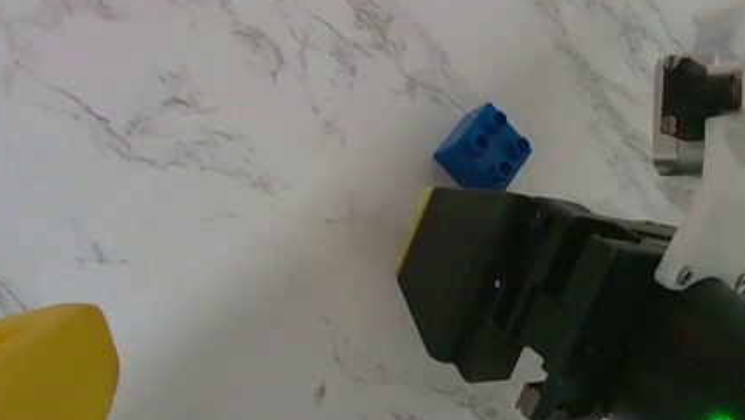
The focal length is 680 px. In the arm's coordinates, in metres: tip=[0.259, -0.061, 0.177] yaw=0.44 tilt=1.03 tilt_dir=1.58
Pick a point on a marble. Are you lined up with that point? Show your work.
Marble: at (201, 21)
Where the gripper would land, going straight down: (164, 372)
Gap right in the picture ≈ -0.007 m, ignoring height (the point only appears right of the landing spot because of the viewpoint)
Gap up in the picture ≈ 0.130 m
Picture right, in the arm's axes = (cos(yaw), sin(yaw)) = (cos(0.44), sin(0.44)) = (0.905, 0.426)
Picture up, in the arm's axes = (-sin(yaw), cos(yaw)) = (-0.426, 0.905)
Move = gap right × picture right + gap up × picture up = -0.007 × (0.905, 0.426) + 0.130 × (-0.426, 0.905) = (-0.062, 0.115) m
Target = tip + move = (0.259, -0.061) + (-0.062, 0.115) = (0.197, 0.054) m
Length of the move = √((-0.062)² + 0.115²) = 0.131 m
Lined up (within 0.02 m)? 0.131 ≥ 0.02, so no
